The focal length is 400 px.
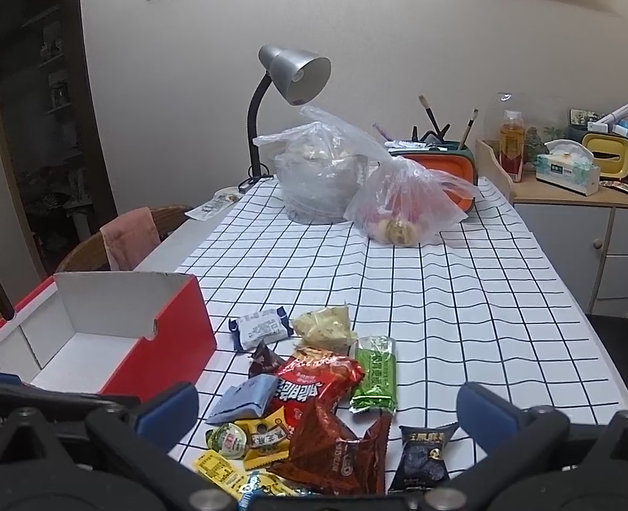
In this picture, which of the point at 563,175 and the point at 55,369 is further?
the point at 563,175

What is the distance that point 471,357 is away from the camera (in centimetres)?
43.4

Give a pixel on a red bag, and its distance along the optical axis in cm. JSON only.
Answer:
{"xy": [316, 387], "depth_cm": 38.2}

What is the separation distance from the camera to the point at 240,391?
1.307 ft

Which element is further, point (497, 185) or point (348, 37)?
point (348, 37)

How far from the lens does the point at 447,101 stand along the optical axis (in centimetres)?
106.0

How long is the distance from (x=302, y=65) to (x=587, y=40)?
2.923 feet

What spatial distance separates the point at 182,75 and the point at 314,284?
913 mm

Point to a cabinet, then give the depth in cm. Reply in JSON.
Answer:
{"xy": [601, 237], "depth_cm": 82.8}

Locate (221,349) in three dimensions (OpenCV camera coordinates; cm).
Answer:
(-12.3, 12.2, 50.6)

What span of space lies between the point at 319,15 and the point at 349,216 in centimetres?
65.4

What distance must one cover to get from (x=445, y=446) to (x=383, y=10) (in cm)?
110.3

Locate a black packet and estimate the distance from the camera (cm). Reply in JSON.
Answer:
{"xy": [421, 457], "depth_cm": 29.5}

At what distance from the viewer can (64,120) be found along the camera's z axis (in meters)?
2.792

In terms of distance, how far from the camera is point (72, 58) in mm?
2254

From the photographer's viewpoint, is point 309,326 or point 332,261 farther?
point 332,261

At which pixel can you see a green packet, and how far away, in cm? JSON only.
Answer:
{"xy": [374, 374], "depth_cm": 40.9}

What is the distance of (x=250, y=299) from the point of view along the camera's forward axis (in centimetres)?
61.0

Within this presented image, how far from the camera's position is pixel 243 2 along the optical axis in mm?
1023

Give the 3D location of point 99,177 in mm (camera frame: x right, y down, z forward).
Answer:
(-1591, -603, 2633)

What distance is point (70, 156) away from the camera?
2.935 m
